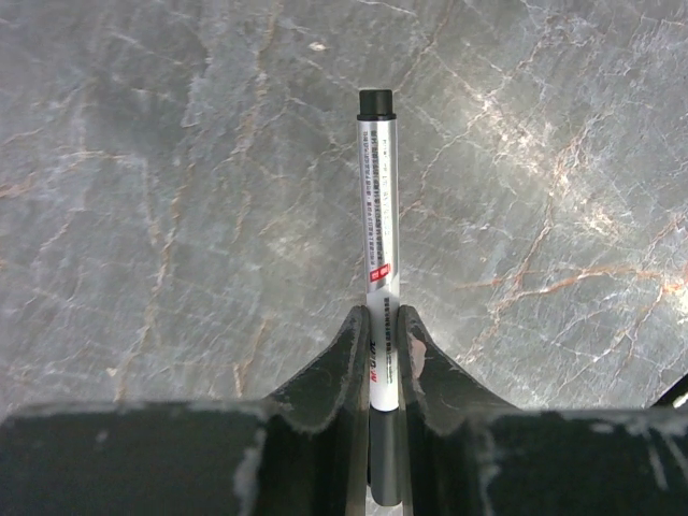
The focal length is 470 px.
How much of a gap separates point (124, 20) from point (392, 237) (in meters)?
0.133

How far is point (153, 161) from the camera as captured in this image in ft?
0.632

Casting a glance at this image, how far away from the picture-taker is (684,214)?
0.186 metres

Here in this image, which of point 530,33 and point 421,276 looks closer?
point 530,33

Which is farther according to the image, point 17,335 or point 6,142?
point 17,335

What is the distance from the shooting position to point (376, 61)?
17.7 centimetres

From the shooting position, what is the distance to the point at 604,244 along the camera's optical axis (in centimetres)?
19.2

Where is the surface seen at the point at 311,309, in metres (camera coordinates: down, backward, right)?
(0.023, -0.208, -0.014)

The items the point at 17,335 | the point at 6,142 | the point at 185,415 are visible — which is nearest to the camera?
the point at 185,415

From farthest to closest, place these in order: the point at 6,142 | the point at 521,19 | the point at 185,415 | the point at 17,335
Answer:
1. the point at 17,335
2. the point at 6,142
3. the point at 521,19
4. the point at 185,415

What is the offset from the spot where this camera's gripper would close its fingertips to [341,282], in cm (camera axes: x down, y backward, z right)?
(-0.9, -5.5, -1.4)

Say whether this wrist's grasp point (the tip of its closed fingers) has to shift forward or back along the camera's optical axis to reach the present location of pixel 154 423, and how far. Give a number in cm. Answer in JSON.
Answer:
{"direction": "back", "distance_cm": 11.3}

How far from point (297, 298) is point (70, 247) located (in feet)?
0.316

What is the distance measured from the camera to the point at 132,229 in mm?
201

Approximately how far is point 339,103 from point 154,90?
71mm

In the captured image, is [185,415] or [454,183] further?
[454,183]

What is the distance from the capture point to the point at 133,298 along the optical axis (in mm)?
211

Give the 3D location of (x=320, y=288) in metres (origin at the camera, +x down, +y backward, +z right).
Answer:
(0.013, -0.205, -0.009)

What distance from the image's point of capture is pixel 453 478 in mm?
31

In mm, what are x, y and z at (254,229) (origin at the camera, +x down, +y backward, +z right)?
(-12, -199, -37)

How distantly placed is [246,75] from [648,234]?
18.0 centimetres

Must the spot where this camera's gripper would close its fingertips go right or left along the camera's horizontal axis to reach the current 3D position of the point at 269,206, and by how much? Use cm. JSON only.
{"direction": "left", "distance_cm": 4.3}

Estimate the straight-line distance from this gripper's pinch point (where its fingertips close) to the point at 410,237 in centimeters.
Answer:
5.7

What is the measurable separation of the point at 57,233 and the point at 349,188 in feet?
0.403

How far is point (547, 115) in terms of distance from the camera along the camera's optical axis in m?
0.178

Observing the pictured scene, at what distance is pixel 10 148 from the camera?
19.4cm

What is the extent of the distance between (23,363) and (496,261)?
21.7 centimetres
